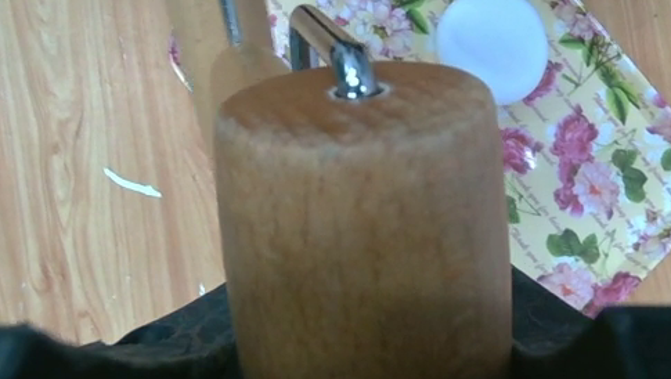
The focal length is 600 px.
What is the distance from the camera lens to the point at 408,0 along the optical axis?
0.356 metres

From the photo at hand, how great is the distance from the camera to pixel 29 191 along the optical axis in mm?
351

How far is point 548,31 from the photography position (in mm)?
361

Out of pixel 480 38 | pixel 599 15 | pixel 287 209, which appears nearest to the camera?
pixel 287 209

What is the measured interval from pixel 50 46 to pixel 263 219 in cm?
32.7

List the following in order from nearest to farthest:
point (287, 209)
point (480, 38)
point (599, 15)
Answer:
point (287, 209)
point (480, 38)
point (599, 15)

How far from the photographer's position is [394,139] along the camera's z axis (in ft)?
0.224

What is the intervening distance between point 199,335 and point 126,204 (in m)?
0.284

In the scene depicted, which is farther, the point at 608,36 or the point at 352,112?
the point at 608,36

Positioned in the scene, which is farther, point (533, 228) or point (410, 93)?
point (533, 228)

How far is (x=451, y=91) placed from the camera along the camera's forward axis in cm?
7.5

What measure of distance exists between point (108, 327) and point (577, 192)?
28.6cm

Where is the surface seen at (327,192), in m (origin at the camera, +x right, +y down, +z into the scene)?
(-0.001, 0.000, 0.068)

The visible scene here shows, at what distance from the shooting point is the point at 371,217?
68 mm

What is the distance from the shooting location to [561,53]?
0.361 meters

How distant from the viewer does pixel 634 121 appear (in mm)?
362

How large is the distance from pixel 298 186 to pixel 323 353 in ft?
0.067

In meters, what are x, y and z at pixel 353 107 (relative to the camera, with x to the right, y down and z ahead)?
(0.002, -0.010, 0.073)

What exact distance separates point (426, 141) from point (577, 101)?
0.329m

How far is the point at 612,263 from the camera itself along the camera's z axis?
360 millimetres

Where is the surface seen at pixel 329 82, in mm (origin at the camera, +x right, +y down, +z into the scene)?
(0, -15, 80)

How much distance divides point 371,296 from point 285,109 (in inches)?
0.98

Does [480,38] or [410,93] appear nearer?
[410,93]
